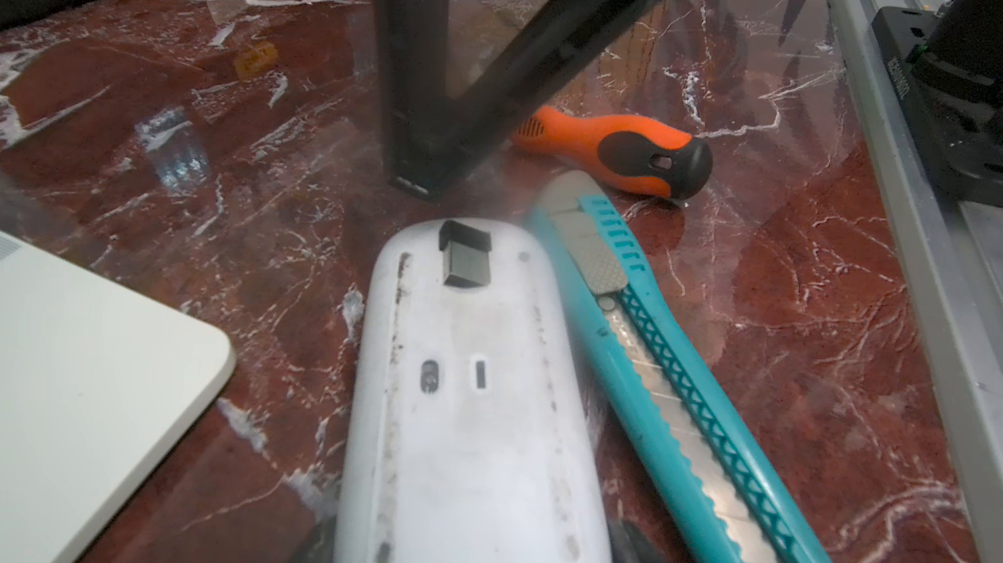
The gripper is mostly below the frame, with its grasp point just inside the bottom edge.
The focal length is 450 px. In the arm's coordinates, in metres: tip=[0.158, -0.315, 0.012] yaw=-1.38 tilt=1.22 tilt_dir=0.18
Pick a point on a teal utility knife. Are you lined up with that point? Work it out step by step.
Teal utility knife: at (696, 441)
Where the gripper would land if lowered straight down: (472, 537)
Offset right in the image ≈ 0.056 m
Offset up in the image ≈ 0.021 m
Image right, in the arm's axes = (cos(yaw), sin(yaw)) = (cos(-1.38), sin(-1.38)) = (0.190, -0.982)
Image up, in the arm's axes = (-sin(yaw), cos(yaw)) = (0.982, 0.190)
Move = offset right × image right + offset up × image up = 0.056 × (0.190, -0.982) + 0.021 × (0.982, 0.190) = (0.031, -0.051) m
New position = tip + move = (0.158, -0.315) + (0.031, -0.051) = (0.189, -0.366) m
Distance to move = √(0.031² + (-0.051)²) = 0.060 m
Lined up (within 0.02 m)? 0.060 ≥ 0.02, so no
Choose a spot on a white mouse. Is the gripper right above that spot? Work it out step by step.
White mouse: at (470, 478)
Where the gripper would land if lowered straight down: (472, 537)
Offset right in the image ≈ -0.001 m
Offset up in the image ≈ 0.005 m
Image right, in the arm's axes = (cos(yaw), sin(yaw)) = (cos(-1.38), sin(-1.38)) = (0.190, -0.982)
Image up, in the arm's axes = (-sin(yaw), cos(yaw)) = (0.982, 0.190)
Move = offset right × image right + offset up × image up = -0.001 × (0.190, -0.982) + 0.005 × (0.982, 0.190) = (0.005, 0.002) m
New position = tip + move = (0.158, -0.315) + (0.005, 0.002) = (0.163, -0.313) m
Distance to move = √(0.005² + 0.002²) = 0.005 m
Lined up (within 0.02 m)? 0.005 < 0.02, so yes
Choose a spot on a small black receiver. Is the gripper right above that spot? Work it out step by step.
Small black receiver: at (467, 255)
Where the gripper would land if lowered straight down: (472, 537)
Offset right in the image ≈ -0.002 m
Offset up in the image ≈ 0.060 m
Image right, in the arm's axes = (cos(yaw), sin(yaw)) = (cos(-1.38), sin(-1.38)) = (0.190, -0.982)
Image up, in the arm's axes = (-sin(yaw), cos(yaw)) = (0.982, 0.190)
Move = offset right × image right + offset up × image up = -0.002 × (0.190, -0.982) + 0.060 × (0.982, 0.190) = (0.059, 0.013) m
New position = tip + move = (0.158, -0.315) + (0.059, 0.013) = (0.217, -0.302) m
Distance to move = √(0.059² + 0.013²) = 0.060 m
Lined up (within 0.02 m)? 0.060 ≥ 0.02, so no
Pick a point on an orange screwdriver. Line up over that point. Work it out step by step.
Orange screwdriver: at (627, 149)
Where the gripper would land if lowered straight down: (472, 537)
Offset right in the image ≈ 0.060 m
Offset up in the image ≈ 0.125 m
Image right, in the arm's axes = (cos(yaw), sin(yaw)) = (cos(-1.38), sin(-1.38)) = (0.190, -0.982)
Image up, in the arm's axes = (-sin(yaw), cos(yaw)) = (0.982, 0.190)
Move = offset right × image right + offset up × image up = 0.060 × (0.190, -0.982) + 0.125 × (0.982, 0.190) = (0.134, -0.035) m
New position = tip + move = (0.158, -0.315) + (0.134, -0.035) = (0.292, -0.350) m
Distance to move = √(0.134² + (-0.035)²) = 0.138 m
Already lined up (within 0.02 m)? 0.138 ≥ 0.02, so no
